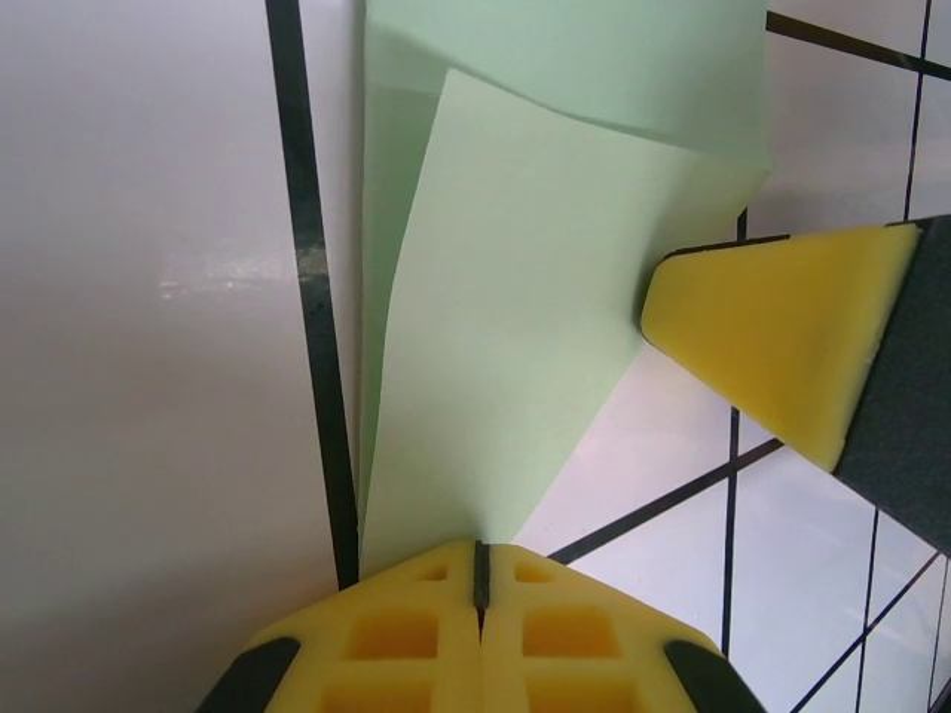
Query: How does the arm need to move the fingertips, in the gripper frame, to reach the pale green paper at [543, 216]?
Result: right 9 millimeters / up 51 millimeters / forward 24 millimeters
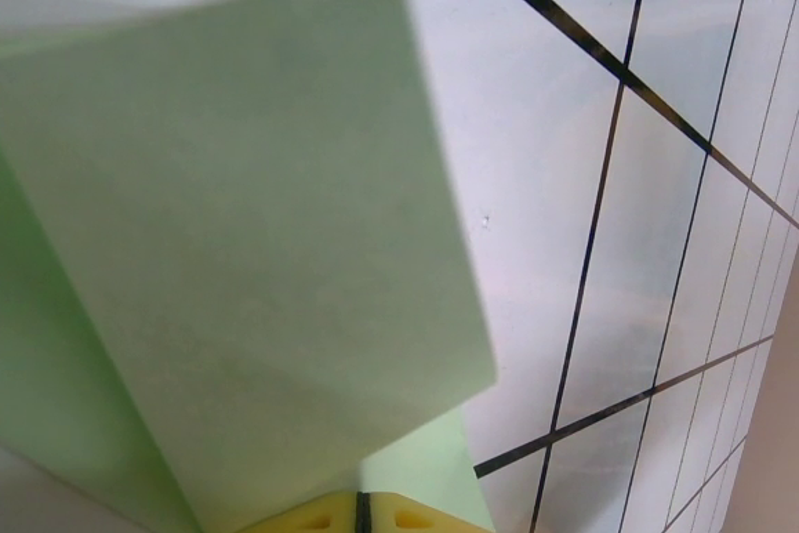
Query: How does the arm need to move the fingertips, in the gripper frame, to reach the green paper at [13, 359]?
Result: left 34 millimeters / up 46 millimeters / back 24 millimeters
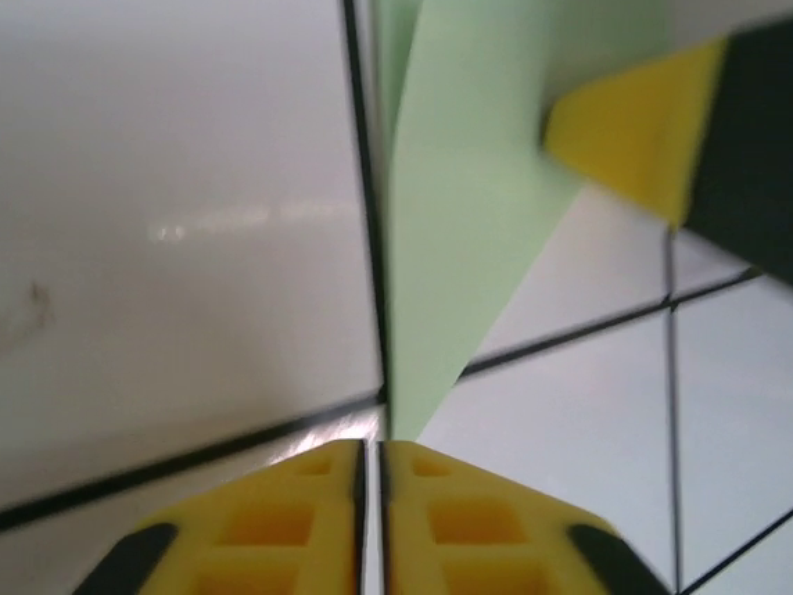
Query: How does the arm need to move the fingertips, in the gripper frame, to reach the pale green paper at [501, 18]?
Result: right 30 millimeters / up 67 millimeters / forward 70 millimeters
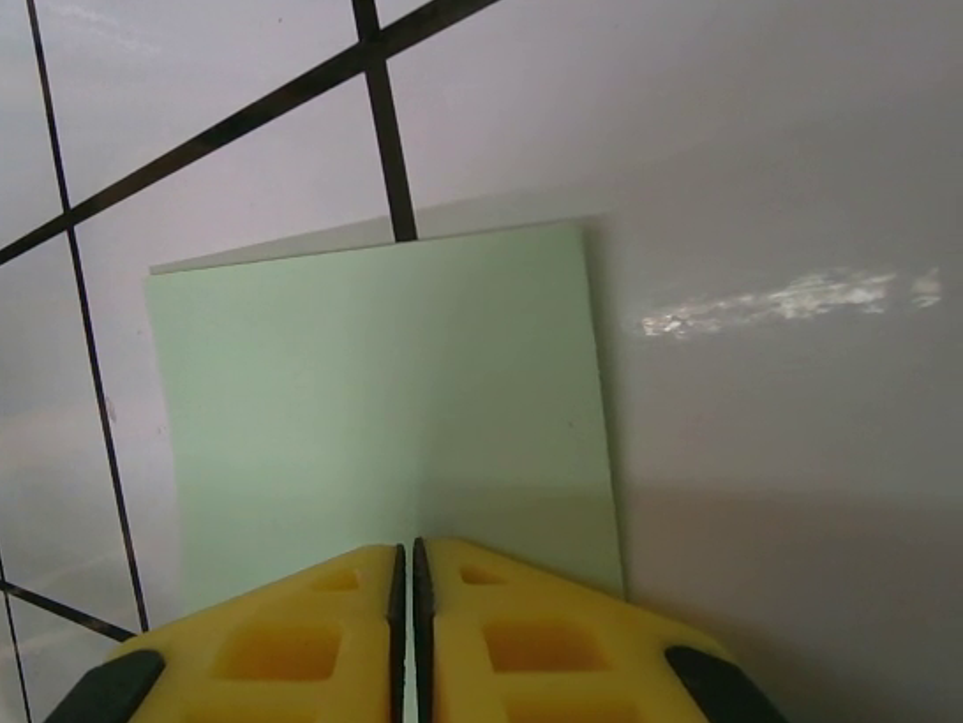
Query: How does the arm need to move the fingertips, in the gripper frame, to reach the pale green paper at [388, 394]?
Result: left 3 millimeters / up 20 millimeters / forward 14 millimeters
